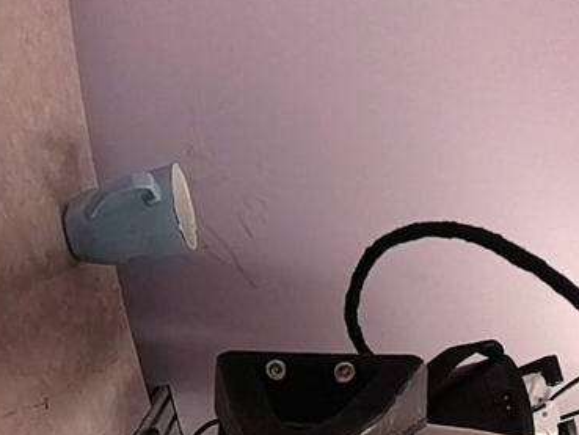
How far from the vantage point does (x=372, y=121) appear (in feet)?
2.260

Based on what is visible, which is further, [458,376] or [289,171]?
[289,171]

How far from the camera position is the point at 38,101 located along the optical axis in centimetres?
47.3

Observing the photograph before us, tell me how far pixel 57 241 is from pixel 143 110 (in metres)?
0.276

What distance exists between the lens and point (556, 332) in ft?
2.296

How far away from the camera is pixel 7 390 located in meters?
0.320

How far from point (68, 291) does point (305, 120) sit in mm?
363

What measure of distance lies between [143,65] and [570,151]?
57.8cm

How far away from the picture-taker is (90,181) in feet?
1.902

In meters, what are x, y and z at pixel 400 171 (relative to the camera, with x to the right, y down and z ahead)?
(0.140, -0.058, 0.691)

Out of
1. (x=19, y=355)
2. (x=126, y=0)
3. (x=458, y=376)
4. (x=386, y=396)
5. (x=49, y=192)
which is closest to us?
(x=386, y=396)

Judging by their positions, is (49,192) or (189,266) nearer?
(49,192)

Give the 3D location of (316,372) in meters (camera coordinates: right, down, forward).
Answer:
(0.009, 0.049, 0.171)

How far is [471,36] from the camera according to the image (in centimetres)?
68.4

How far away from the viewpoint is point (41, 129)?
471 millimetres

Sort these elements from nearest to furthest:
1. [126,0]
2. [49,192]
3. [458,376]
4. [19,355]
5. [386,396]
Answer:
1. [386,396]
2. [458,376]
3. [19,355]
4. [49,192]
5. [126,0]

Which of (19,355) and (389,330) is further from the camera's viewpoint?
(389,330)

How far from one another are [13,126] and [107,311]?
0.225 meters

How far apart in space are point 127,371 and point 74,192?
0.198 metres

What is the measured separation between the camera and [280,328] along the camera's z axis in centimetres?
69.9

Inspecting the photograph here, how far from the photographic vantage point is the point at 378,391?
6.01 inches

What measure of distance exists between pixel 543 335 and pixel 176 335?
49.9cm

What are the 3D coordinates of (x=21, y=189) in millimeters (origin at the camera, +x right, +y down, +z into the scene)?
(-214, -26, 409)
